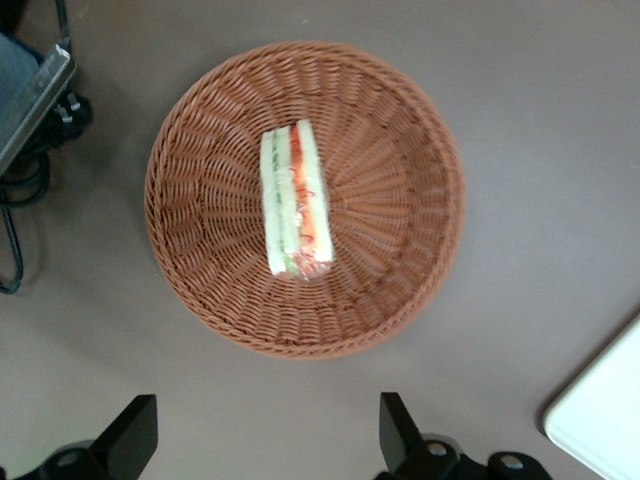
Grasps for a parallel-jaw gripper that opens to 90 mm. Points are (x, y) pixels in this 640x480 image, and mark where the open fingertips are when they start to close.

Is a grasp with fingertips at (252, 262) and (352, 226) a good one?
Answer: Yes

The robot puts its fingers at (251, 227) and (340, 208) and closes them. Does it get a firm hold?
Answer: Yes

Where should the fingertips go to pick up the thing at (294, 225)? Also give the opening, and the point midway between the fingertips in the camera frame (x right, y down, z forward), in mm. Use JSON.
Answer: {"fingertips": [[248, 229], [344, 205]], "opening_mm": 80, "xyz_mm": [-22, -22, 313]}

